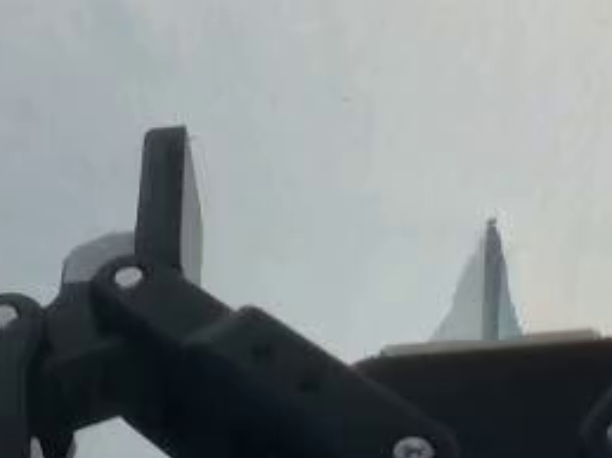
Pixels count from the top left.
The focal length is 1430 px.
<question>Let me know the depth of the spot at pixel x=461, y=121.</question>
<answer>approx. 66.5 cm</answer>
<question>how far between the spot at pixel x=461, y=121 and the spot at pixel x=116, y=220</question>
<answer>approx. 17.5 cm</answer>
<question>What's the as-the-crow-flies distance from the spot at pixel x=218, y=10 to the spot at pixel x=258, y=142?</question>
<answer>approx. 7.4 cm</answer>
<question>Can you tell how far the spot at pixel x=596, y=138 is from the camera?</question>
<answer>approx. 67.3 cm</answer>
